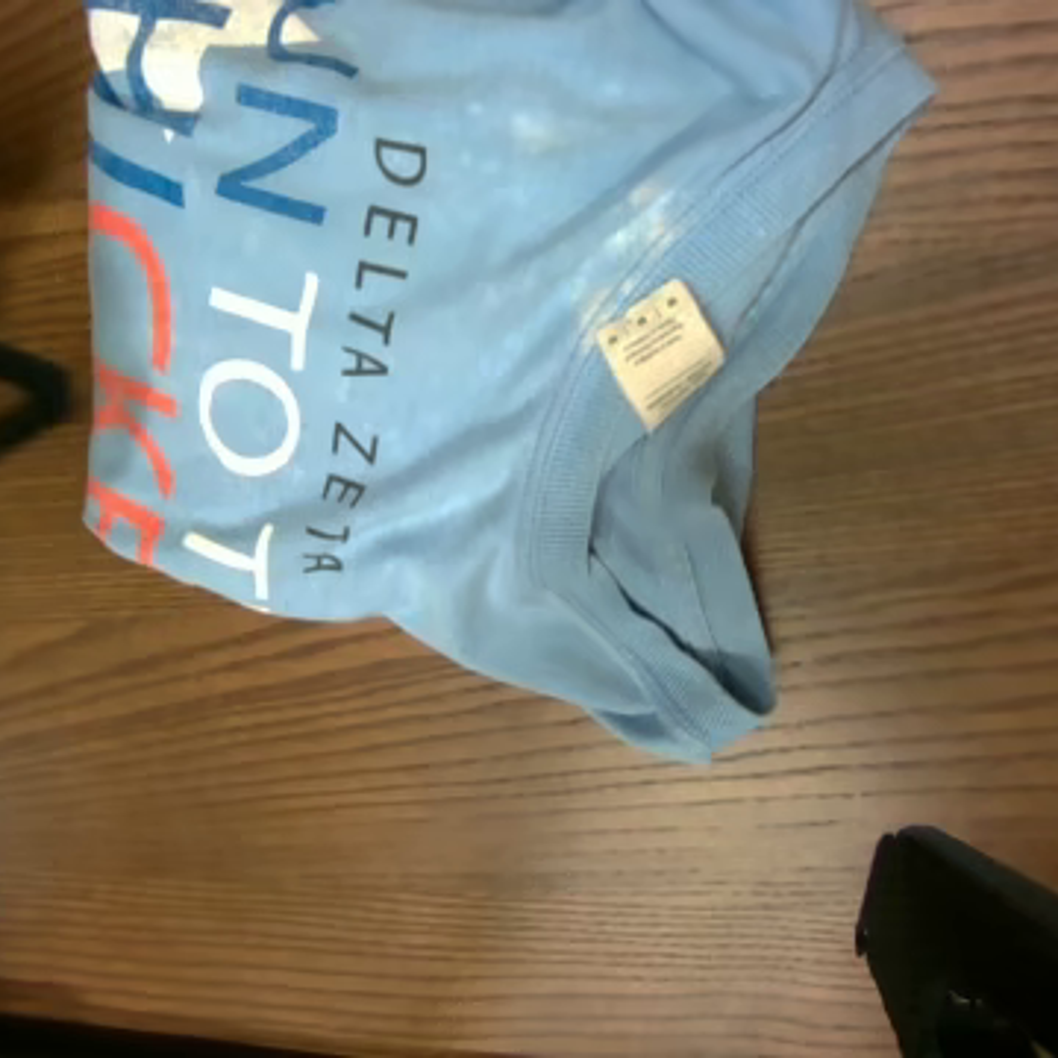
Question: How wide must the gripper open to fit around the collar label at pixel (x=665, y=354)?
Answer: 2.9 cm

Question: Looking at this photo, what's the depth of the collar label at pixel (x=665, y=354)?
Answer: 26.9 cm

